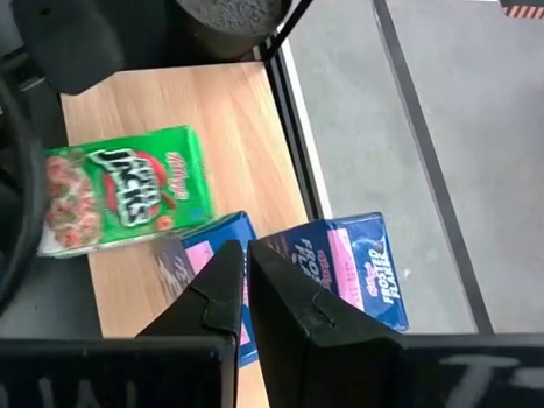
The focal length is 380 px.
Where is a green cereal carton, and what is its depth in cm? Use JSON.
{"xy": [126, 181], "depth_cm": 25.6}
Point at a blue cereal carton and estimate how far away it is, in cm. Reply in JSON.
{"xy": [338, 250], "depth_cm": 21.9}
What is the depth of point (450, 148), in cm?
162.7
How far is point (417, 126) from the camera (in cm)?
160.6
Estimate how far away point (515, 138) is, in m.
1.753
